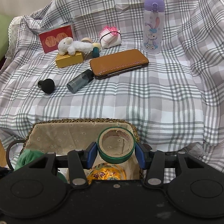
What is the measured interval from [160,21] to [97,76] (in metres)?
0.248

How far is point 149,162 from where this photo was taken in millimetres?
90

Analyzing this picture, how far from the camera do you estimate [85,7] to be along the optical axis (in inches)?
14.77

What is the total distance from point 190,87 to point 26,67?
0.535 metres

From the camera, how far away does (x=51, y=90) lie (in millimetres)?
305

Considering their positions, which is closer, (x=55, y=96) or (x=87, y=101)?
(x=87, y=101)

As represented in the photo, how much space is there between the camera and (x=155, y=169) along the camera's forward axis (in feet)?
0.215

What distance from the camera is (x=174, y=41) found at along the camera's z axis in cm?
35.6

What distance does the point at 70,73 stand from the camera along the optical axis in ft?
1.143

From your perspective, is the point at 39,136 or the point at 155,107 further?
the point at 39,136

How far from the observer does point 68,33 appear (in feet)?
1.355

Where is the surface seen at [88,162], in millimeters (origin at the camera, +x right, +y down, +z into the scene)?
(-18, 39, 95)

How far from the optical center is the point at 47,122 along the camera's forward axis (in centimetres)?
26.4

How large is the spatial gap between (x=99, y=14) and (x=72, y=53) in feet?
0.722

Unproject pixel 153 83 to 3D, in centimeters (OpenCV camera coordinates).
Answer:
(9.5, -6.6, 27.9)

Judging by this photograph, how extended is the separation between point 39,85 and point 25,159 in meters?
0.231

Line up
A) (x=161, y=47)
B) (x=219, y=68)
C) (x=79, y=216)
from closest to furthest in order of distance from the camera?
(x=79, y=216) → (x=219, y=68) → (x=161, y=47)
